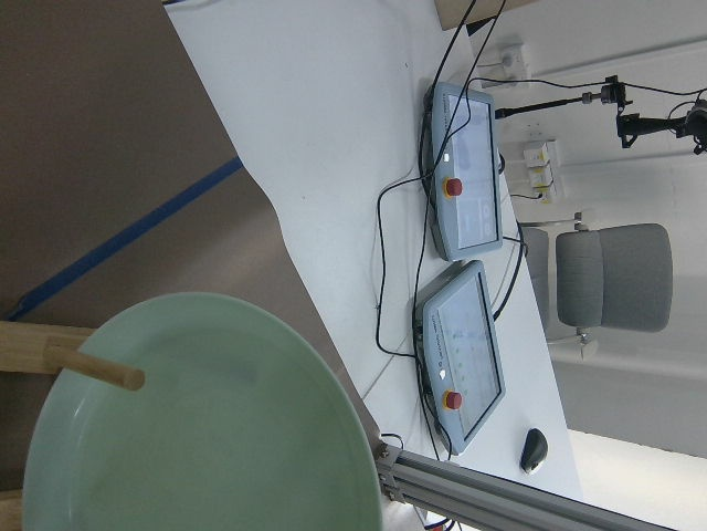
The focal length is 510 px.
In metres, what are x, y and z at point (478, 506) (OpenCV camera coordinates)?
(0.123, 0.234, 0.507)

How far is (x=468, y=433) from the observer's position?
92.3 centimetres

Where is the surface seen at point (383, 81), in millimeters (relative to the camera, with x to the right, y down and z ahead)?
(44, -279, 767)

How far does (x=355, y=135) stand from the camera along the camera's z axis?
0.717 metres

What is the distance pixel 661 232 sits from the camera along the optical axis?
198.0 centimetres

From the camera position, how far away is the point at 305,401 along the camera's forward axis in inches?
8.62

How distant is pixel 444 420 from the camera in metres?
0.852

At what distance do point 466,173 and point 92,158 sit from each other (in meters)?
0.682

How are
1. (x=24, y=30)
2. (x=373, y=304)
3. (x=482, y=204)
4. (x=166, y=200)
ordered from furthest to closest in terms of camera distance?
(x=482, y=204) > (x=373, y=304) > (x=166, y=200) > (x=24, y=30)

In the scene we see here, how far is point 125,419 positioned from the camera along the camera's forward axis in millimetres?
253

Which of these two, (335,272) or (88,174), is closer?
(88,174)

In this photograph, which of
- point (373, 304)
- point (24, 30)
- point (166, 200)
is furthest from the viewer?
point (373, 304)

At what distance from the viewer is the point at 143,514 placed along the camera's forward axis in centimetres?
24.3

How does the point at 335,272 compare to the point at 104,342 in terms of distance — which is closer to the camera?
the point at 104,342

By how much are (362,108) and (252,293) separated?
0.384 meters

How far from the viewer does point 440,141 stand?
0.832 metres

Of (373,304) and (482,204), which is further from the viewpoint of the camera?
(482,204)

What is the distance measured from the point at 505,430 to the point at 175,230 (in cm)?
94.1

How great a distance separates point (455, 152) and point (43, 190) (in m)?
0.684

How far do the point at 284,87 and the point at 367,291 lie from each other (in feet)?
0.981

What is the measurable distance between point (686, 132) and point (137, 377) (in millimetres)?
988

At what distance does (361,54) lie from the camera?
2.385 feet

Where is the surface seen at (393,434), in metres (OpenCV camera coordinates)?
(0.061, 0.256, 0.794)
